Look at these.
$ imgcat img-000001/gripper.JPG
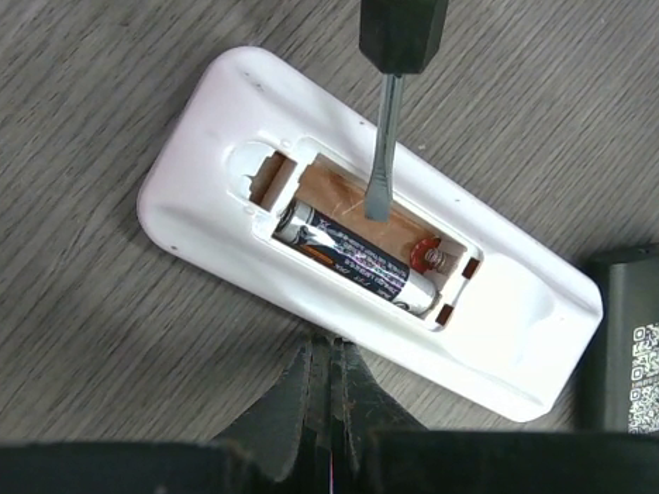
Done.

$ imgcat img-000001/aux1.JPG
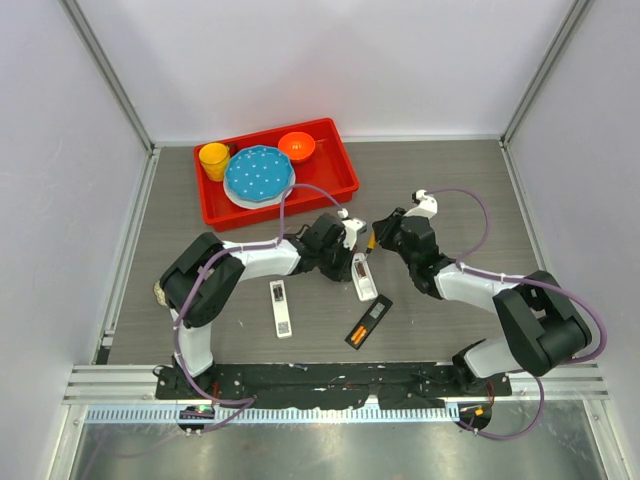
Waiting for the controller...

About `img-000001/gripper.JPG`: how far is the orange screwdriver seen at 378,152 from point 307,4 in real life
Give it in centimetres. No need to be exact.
5 cm.

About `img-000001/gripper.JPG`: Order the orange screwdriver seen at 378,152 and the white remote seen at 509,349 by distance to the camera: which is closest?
The orange screwdriver.

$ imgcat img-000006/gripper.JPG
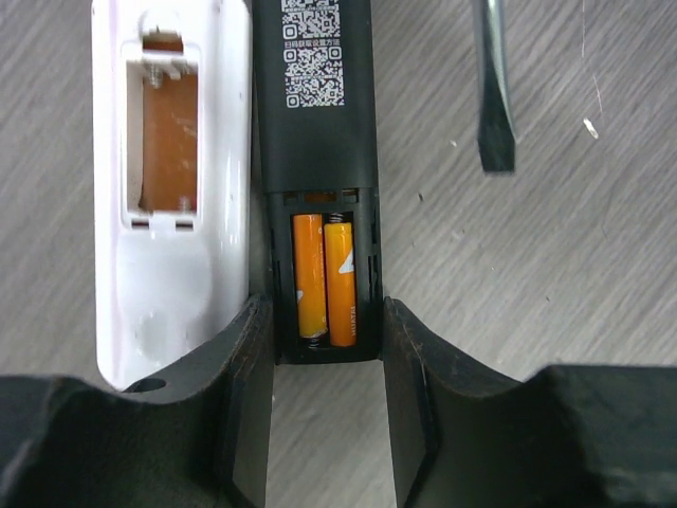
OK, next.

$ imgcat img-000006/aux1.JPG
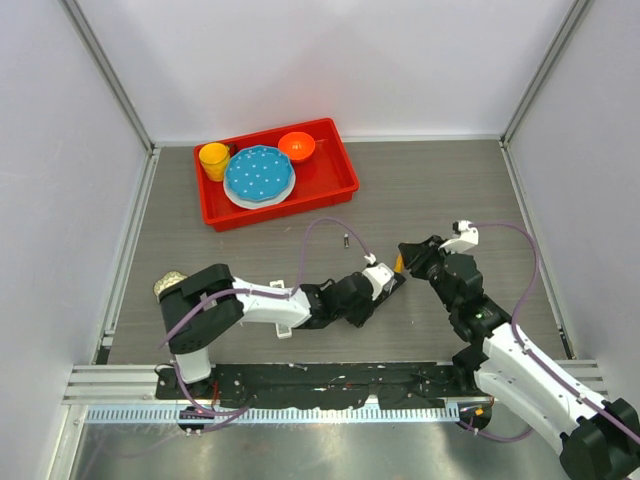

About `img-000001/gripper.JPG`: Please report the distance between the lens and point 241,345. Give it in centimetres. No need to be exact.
14 cm.

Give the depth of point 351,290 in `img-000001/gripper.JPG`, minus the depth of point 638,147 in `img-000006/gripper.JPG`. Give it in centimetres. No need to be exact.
-3 cm.

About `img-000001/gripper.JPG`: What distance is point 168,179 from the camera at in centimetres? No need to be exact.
12 cm.

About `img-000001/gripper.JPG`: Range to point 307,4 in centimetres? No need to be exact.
14 cm.

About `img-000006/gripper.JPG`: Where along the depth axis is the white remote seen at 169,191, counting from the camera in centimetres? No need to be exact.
13 cm.

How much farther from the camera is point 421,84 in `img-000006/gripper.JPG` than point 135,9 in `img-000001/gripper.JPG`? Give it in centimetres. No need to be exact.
3 cm.

